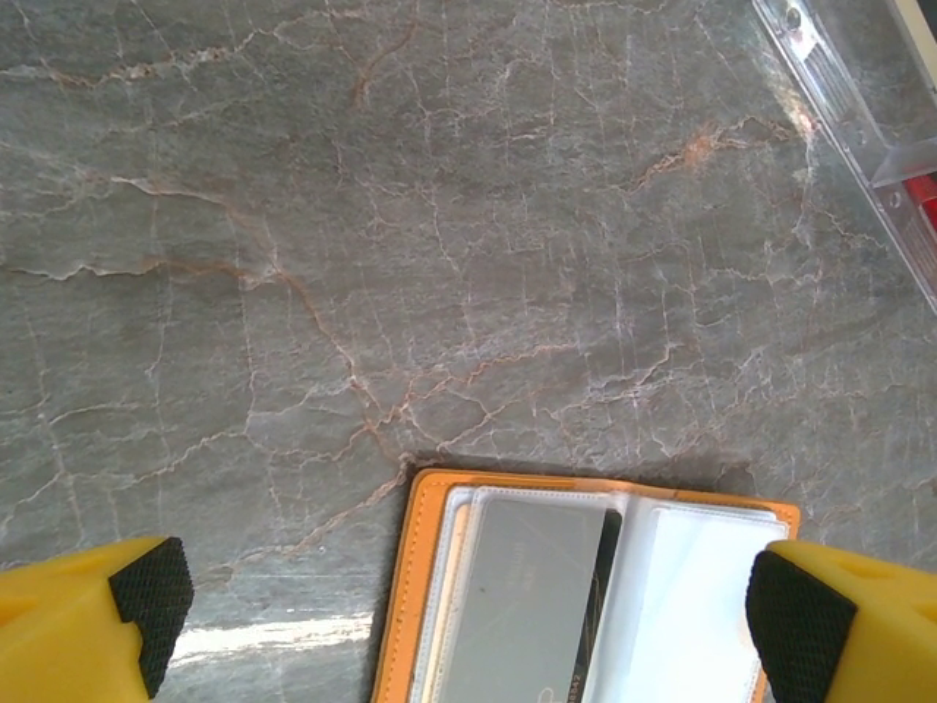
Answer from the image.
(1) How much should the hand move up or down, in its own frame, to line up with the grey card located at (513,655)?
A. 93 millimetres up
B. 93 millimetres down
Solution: B. 93 millimetres down
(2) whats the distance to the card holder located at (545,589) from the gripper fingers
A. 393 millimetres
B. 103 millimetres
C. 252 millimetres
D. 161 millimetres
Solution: B. 103 millimetres
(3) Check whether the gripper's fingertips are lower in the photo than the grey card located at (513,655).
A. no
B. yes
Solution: A. no
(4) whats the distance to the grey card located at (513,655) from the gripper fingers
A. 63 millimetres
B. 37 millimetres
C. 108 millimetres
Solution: C. 108 millimetres
